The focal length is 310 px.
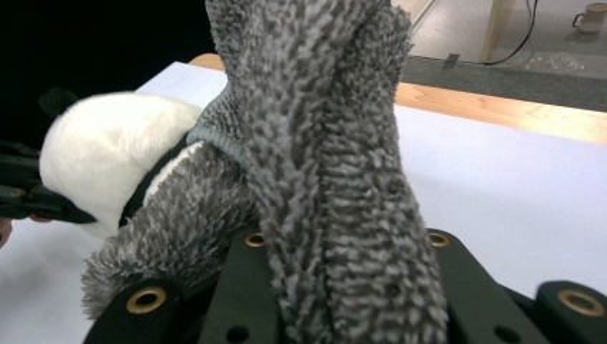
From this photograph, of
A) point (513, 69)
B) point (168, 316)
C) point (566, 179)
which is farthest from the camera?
point (513, 69)

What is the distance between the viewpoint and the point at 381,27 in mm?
72

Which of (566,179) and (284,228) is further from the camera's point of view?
(566,179)

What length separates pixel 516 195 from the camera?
0.840 ft

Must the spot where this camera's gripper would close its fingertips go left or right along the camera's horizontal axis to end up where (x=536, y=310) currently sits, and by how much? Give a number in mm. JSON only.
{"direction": "right", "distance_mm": 40}

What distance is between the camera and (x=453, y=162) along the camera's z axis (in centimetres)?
29.3

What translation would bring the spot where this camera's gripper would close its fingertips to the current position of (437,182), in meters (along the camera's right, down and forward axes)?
(0.114, 0.001, 0.169)

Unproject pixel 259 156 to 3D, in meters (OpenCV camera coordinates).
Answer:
(-0.009, -0.003, 0.064)

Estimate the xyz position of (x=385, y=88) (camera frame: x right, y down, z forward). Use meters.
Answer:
(0.020, -0.020, 0.073)

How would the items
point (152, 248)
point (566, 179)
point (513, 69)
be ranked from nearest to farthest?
point (152, 248)
point (566, 179)
point (513, 69)

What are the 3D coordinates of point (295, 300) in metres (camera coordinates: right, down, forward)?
(-0.001, 0.025, 0.061)

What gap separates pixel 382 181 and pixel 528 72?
159.6 centimetres

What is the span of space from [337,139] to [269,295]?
0.036 metres

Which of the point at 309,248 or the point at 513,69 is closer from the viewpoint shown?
the point at 309,248

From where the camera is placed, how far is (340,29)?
0.206ft

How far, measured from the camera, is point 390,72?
0.246 ft

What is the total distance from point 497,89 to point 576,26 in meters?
0.548

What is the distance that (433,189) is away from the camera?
27.8 cm

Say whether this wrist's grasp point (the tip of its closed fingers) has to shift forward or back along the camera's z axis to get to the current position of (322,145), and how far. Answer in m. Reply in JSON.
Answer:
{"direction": "back", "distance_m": 0.047}

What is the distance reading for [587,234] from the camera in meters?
0.223

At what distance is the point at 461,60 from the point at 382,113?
64.18 inches

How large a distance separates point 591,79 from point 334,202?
5.305 ft

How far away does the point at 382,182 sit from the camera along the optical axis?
0.212 feet

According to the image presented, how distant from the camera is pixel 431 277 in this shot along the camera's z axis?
6.2 cm

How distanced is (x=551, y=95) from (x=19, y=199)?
60.77 inches

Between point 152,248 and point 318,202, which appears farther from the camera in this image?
point 152,248

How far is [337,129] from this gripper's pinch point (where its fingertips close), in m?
0.049
